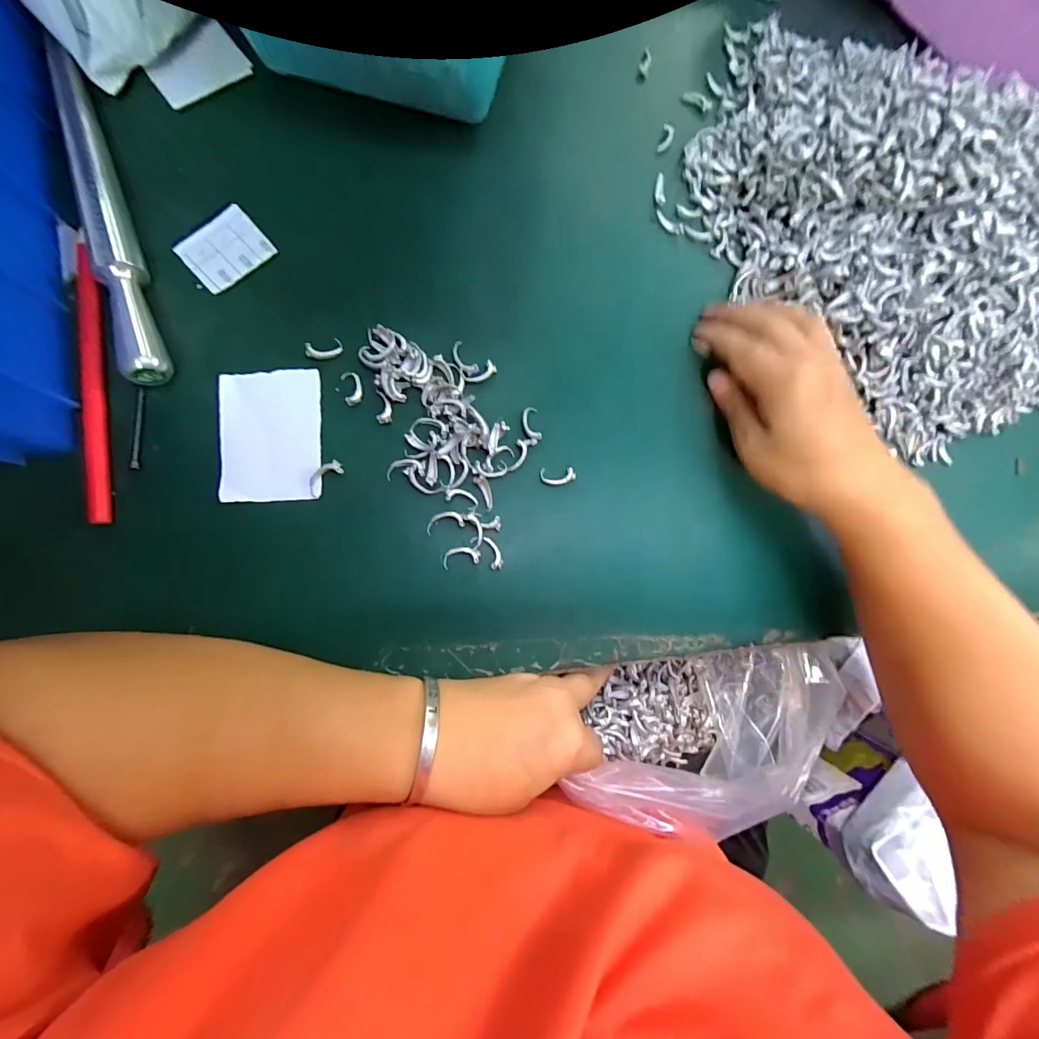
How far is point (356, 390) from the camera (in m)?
0.255
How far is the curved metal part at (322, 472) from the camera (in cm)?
25.1
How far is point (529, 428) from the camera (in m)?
0.267
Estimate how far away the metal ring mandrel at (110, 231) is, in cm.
24.0
